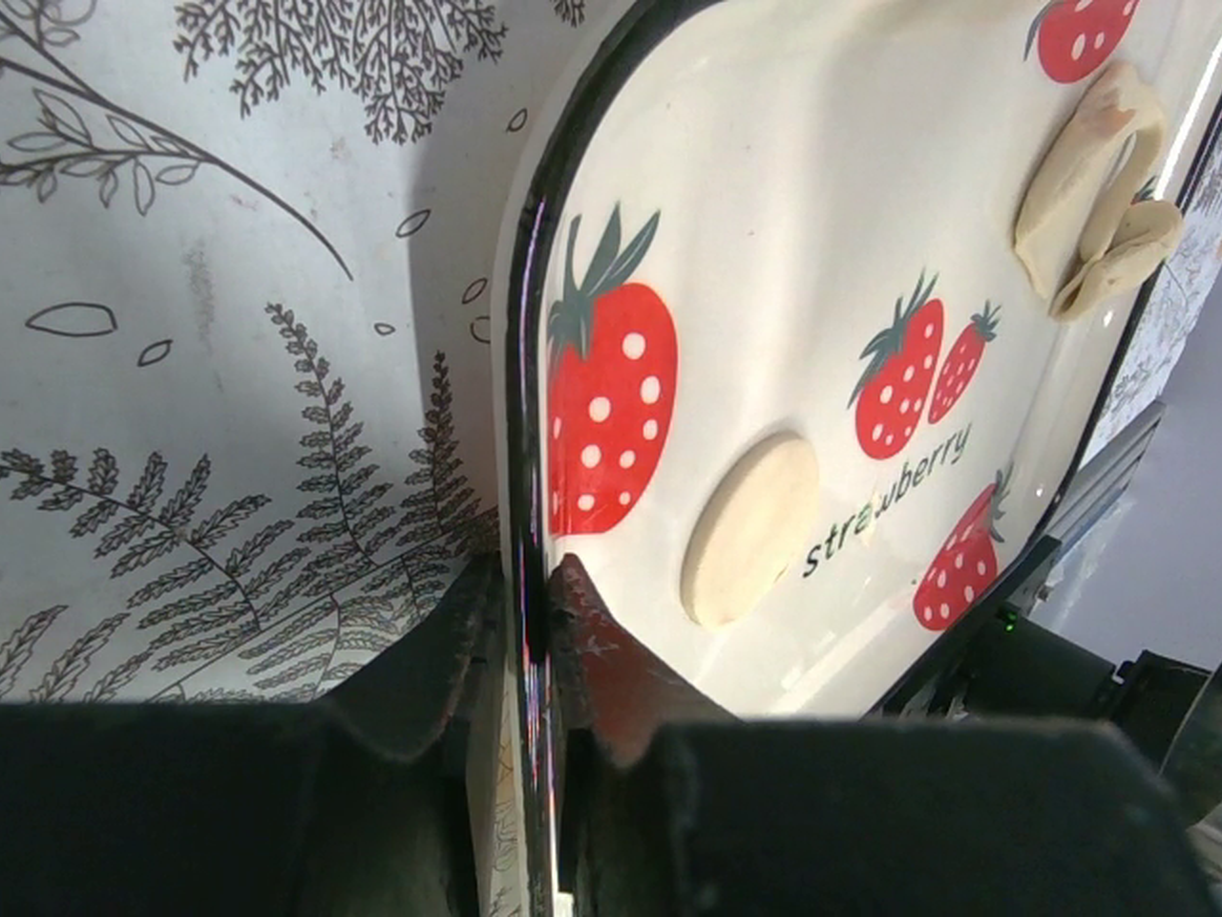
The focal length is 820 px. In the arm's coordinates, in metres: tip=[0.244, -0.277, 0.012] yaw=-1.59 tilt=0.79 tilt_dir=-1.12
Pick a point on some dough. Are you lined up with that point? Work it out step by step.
Dough: pixel (751, 535)
Going straight down, the gripper lands at: (505, 559)
Offset right in the image ≈ 0.076 m
Offset up in the image ≈ -0.028 m, after correcting for the viewing angle (in raw pixels, the point is above the landing spot)
Image right, in the arm's axes = (cos(yaw), sin(yaw)) = (cos(-1.59), sin(-1.59)) = (-0.019, -1.000)
Image up, in the arm's axes = (-sin(yaw), cos(yaw)) = (1.000, -0.019)
Move = offset right * image right + offset up * image up = 0.076 * (-0.019, -1.000) + (-0.028) * (1.000, -0.019) = (-0.029, -0.075) m
New position = tip + move = (0.244, -0.277) + (-0.029, -0.075) = (0.215, -0.352) m
Distance to move = sqrt((-0.029)^2 + (-0.075)^2) = 0.080 m
Lined up (within 0.02 m)? 0.080 >= 0.02, so no
